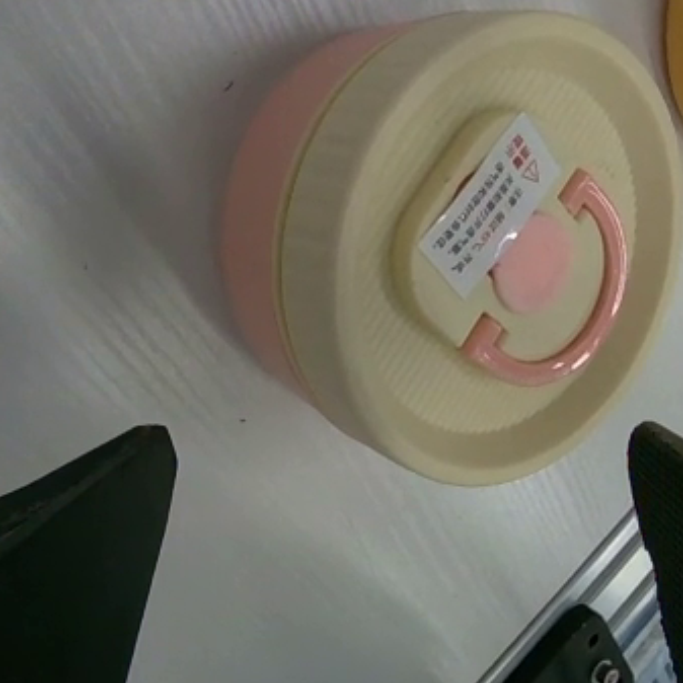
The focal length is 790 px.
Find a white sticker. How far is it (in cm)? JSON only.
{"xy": [485, 205], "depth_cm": 17.8}
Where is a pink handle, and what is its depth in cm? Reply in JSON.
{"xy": [615, 274], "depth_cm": 20.8}
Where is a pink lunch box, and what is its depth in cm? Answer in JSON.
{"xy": [262, 242], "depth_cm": 18.2}
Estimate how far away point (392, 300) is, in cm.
17.7
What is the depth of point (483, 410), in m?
0.203
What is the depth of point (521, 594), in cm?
33.2
